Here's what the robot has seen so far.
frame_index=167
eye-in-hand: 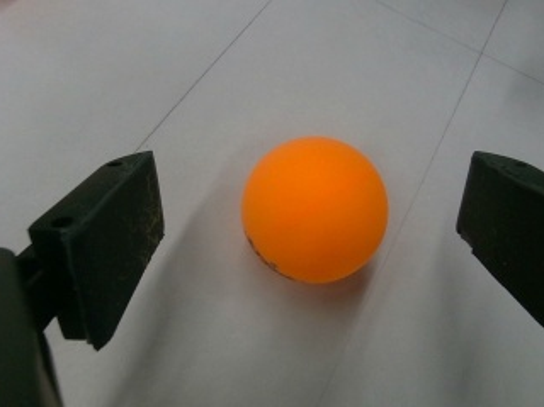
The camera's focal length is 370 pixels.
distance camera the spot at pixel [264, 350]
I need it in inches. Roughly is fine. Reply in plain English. The range from the camera to the spot at pixel [264, 350] is 4 inches.
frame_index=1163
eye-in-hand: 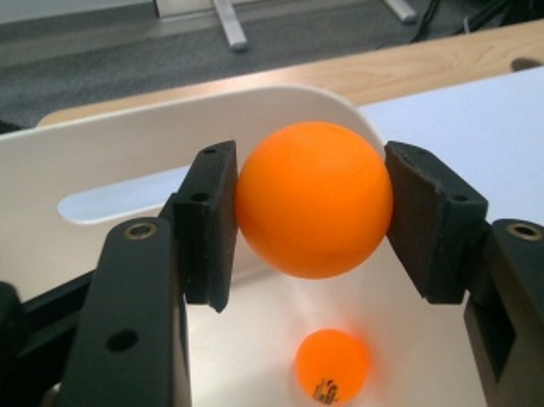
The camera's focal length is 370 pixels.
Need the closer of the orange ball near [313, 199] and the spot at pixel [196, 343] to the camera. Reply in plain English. Between the orange ball near [313, 199] and the spot at pixel [196, 343], the one closer to the camera is the orange ball near [313, 199].
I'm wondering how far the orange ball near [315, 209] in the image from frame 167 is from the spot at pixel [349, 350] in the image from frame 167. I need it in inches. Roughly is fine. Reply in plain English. The distance from the spot at pixel [349, 350] in the image from frame 167 to the orange ball near [315, 209] in the image from frame 167 is 2 inches.
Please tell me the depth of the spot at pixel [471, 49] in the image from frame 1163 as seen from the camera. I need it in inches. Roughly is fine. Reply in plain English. The scene depth at the spot at pixel [471, 49] in the image from frame 1163 is 18 inches.
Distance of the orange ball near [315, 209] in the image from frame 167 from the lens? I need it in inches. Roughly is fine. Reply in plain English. Looking through the camera, the orange ball near [315, 209] in the image from frame 167 is about 3 inches away.
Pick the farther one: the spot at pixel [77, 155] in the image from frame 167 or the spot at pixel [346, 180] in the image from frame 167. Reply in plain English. For the spot at pixel [77, 155] in the image from frame 167 versus the spot at pixel [346, 180] in the image from frame 167, the deeper object is the spot at pixel [77, 155] in the image from frame 167.
